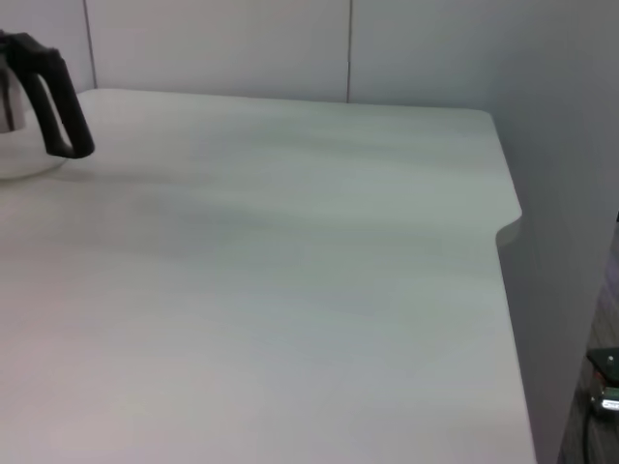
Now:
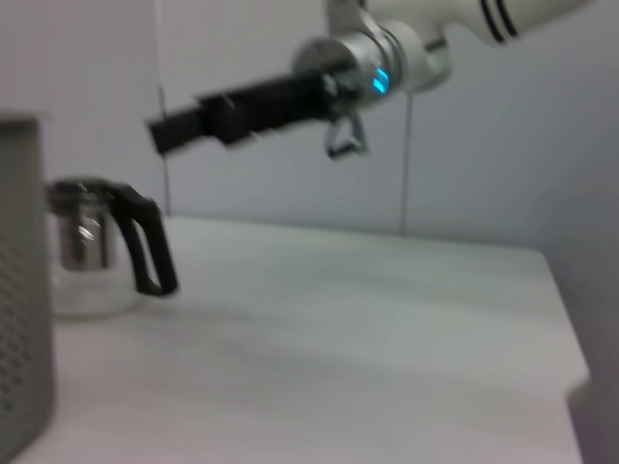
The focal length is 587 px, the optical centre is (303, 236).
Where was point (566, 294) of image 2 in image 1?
[511, 157]
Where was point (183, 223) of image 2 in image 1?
[108, 94]
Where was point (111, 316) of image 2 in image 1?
[23, 181]
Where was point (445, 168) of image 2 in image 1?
[391, 26]
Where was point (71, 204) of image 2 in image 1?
out of view
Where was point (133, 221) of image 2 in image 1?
[38, 76]
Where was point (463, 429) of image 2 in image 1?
[390, 270]
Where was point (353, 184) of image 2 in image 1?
[294, 47]
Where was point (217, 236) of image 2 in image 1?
[147, 106]
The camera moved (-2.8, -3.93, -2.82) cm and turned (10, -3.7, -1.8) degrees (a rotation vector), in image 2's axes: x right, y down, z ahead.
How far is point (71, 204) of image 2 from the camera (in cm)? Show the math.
In image 1: out of view, so can't triangulate
Depth by eye ≈ 53.4 cm
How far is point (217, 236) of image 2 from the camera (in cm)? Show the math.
In image 1: (147, 106)
Lens distortion: small
Without the rotation = (147, 106) rotated by (-10, 3.7, 1.8) degrees = (193, 208)
Disparity in y = 208 - 236 = -28 px
Pixels from centre = 208 - 236 = -28 px
Depth = (focal length × move down - pixels from centre × move ahead) / disparity = (587 × (-3.93) - (-28) × (-2.82)) / (-28) = (-2306.91 - 78.96) / (-28) = -2385.87 / (-28) = 85.2 cm
